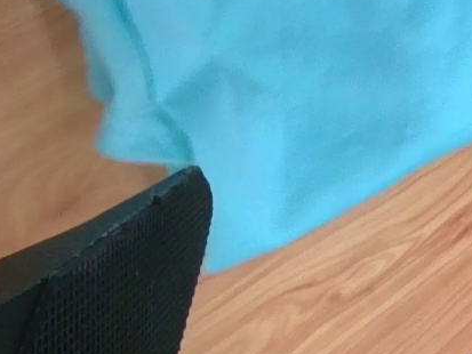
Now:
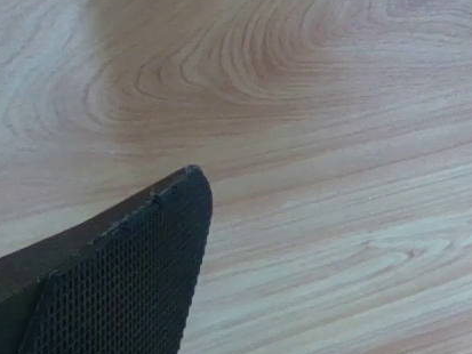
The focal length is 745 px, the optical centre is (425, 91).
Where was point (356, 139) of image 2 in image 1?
hidden
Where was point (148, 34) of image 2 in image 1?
out of view
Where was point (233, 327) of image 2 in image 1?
out of view
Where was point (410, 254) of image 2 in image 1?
out of view
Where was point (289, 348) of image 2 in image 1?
out of view
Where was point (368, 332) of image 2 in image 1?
out of view
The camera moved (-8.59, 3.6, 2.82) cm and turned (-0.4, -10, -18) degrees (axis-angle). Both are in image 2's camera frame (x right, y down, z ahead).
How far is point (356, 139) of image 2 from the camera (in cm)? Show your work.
Match in image 1: hidden, so can't triangulate
Depth ≈ 25.4 cm
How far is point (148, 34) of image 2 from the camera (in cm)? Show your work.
Match in image 1: out of view, so can't triangulate
Depth ≈ 22.5 cm
